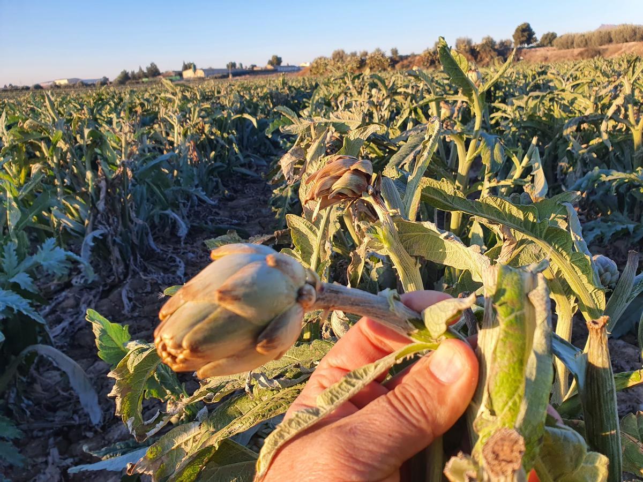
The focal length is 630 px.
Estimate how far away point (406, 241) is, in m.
0.484
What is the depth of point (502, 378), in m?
0.328
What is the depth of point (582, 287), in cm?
45.3
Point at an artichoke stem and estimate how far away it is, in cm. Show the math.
Location: (367, 307)
Opposite edges: (318, 292), (420, 322)
Size in pixels = √((420 - 318)² + (322 - 292)²) = 106 px
Actual size ≈ 5.8 cm
Depth = focal length · actual size / size in pixels = 630 · 5.8 / 106 = 34.5 cm
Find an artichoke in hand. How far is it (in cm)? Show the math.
Location: (235, 311)
Opposite edges: (161, 356), (306, 269)
Size in pixels = √((306 - 161)² + (356 - 269)²) = 169 px
Actual size ≈ 8.6 cm
Depth = focal length · actual size / size in pixels = 630 · 8.6 / 169 = 32.1 cm
